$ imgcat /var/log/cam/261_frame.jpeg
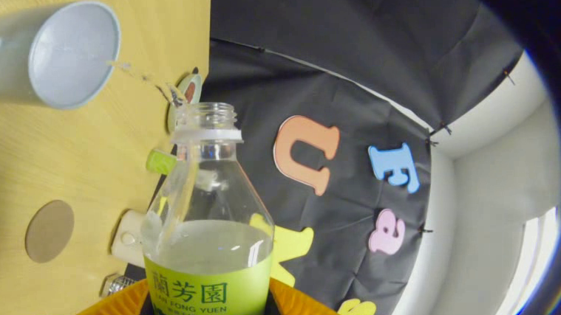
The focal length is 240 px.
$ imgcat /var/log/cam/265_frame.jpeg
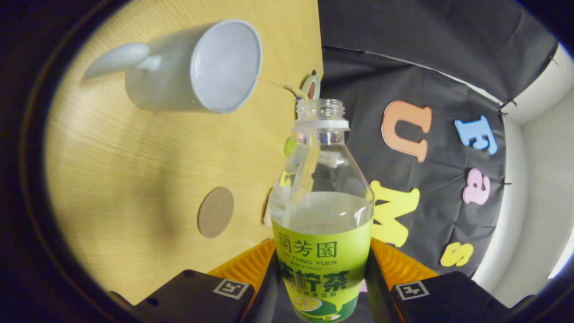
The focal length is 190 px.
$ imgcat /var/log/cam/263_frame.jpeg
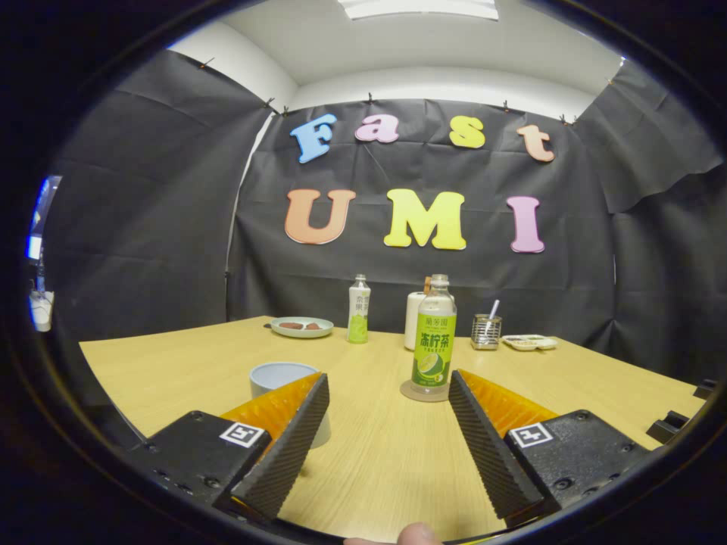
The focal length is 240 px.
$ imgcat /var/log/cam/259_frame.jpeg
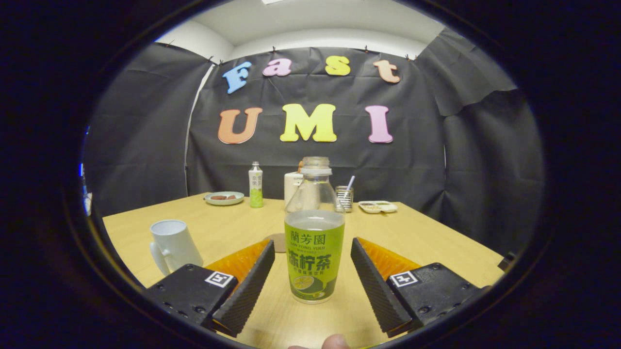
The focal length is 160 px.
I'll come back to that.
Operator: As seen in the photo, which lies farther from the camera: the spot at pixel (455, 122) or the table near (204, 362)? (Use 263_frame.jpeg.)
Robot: The spot at pixel (455, 122).
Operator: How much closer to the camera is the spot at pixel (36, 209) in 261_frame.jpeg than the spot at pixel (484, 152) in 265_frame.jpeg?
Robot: 46.0 centimetres.
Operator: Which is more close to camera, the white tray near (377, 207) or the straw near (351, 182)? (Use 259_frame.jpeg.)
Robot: The white tray.
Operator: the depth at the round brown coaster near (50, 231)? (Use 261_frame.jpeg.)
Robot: Approximately 20.9 centimetres.
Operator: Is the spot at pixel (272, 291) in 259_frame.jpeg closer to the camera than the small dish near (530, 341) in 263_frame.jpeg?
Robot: Yes.
